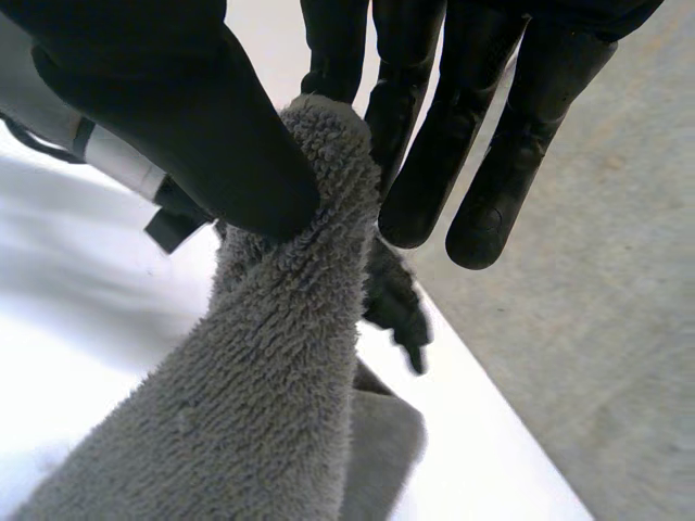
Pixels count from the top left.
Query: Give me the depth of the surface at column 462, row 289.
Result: Approximately 33.9 inches
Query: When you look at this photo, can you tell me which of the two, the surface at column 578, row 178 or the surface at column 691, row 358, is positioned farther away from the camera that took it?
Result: The surface at column 578, row 178
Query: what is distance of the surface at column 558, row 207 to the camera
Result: Approximately 29.6 inches
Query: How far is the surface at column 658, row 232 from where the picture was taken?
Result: Approximately 24.8 inches
